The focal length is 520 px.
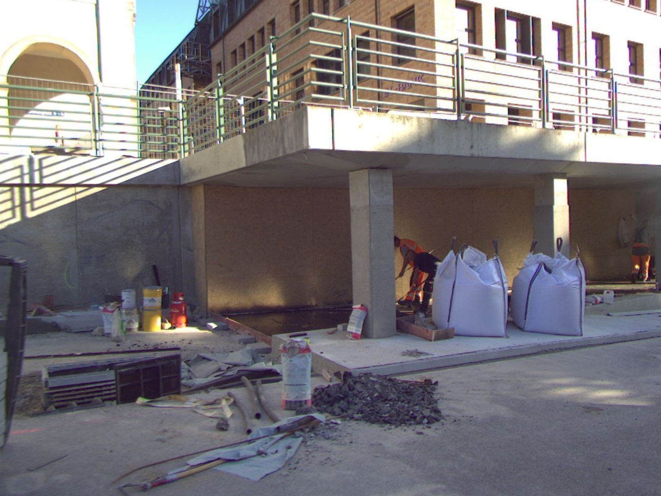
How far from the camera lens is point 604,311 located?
10069 millimetres

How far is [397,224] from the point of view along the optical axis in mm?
12957

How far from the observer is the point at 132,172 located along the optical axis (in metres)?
10.0

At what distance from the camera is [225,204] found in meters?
10.5

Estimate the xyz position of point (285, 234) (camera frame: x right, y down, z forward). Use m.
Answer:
(-0.99, -0.28, 11.30)

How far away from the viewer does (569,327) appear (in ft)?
27.4

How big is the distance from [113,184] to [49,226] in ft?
4.53

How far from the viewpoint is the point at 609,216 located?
58.2 feet

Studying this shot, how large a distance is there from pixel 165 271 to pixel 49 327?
2538 millimetres

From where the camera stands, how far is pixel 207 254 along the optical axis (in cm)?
1033

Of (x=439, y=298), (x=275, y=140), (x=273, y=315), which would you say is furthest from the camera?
(x=273, y=315)

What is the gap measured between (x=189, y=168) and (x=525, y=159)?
6043 millimetres

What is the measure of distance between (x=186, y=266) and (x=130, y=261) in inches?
45.7

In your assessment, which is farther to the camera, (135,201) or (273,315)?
(273,315)

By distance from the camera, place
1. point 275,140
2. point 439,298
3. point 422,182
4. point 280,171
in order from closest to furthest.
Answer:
point 275,140, point 439,298, point 280,171, point 422,182

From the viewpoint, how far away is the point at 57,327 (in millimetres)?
8645

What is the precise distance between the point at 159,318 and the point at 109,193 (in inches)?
103

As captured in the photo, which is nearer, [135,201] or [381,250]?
[381,250]

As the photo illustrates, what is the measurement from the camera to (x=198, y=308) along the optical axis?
10375 millimetres

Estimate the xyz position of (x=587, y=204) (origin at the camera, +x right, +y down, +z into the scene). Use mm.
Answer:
(8175, -1336, 17197)

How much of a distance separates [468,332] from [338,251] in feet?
15.7

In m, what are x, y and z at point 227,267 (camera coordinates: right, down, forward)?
(-2.11, 0.38, 10.58)

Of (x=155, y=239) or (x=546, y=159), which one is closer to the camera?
(x=546, y=159)
